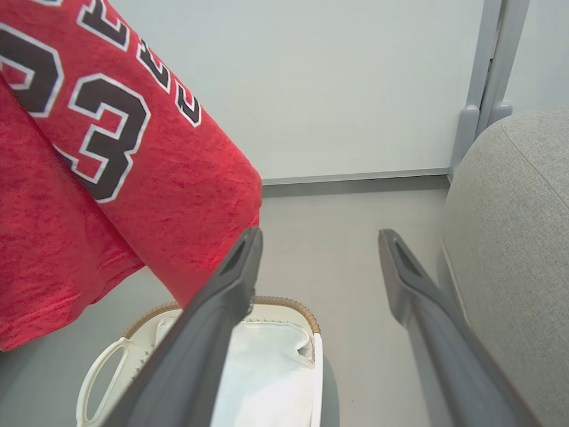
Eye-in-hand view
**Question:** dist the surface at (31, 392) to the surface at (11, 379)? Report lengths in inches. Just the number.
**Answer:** 3.0

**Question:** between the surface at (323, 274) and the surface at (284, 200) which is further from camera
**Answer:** surface at (284, 200)

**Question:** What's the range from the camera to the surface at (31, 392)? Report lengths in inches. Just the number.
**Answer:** 22.6

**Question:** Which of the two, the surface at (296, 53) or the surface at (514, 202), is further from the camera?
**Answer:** surface at (296, 53)

